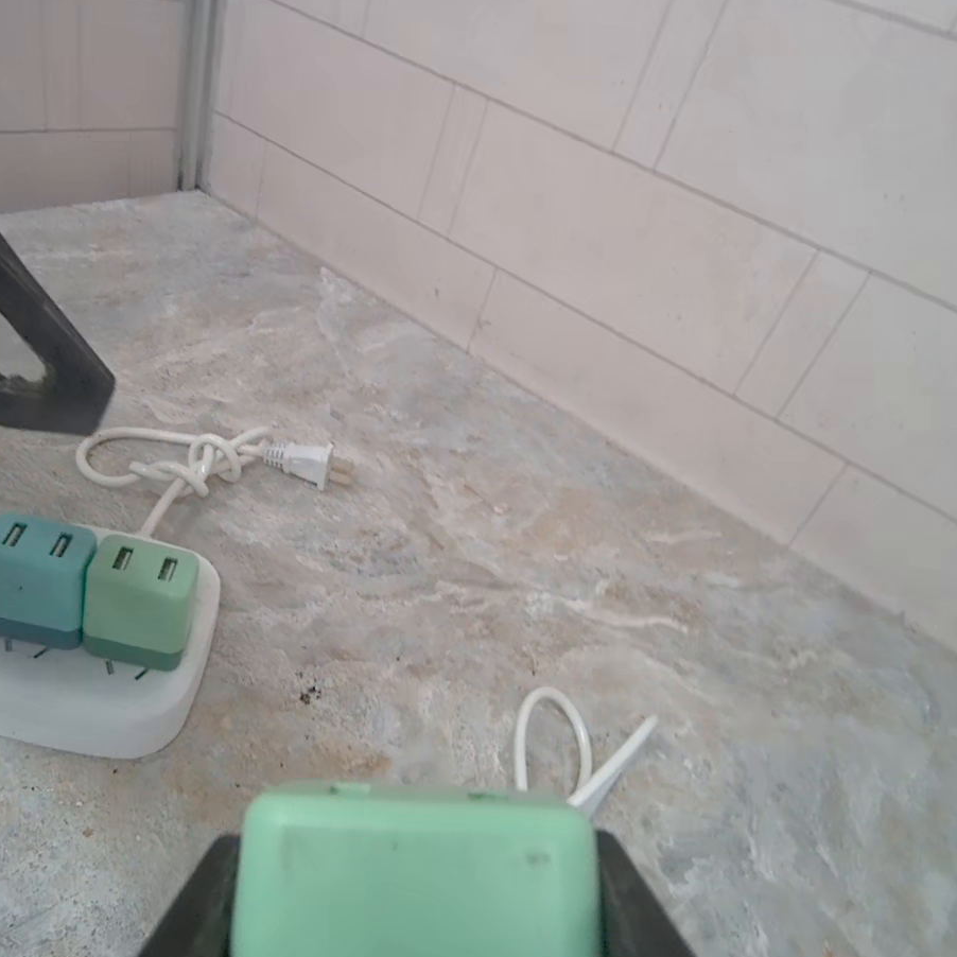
A laser rangefinder at the camera fires one pulse that strikes both the green plug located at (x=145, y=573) and the light green block located at (x=414, y=901). Does the reflection off the green plug come back earlier?
no

Is it correct to say that the green plug sits nearer to the camera than the light green block located at (x=414, y=901)?
no

If a robot sorting these two by position mixed up its rule and ordered them left-to-right instead of right-to-left, which comes first, the light green block located at (x=414, y=901) or the green plug?
the green plug

To widen the gap between the green plug and the light green block located at (x=414, y=901) by nudging only the light green block located at (x=414, y=901), which side of the light green block located at (x=414, y=901) do you touch, left or right, in the camera's view?
left

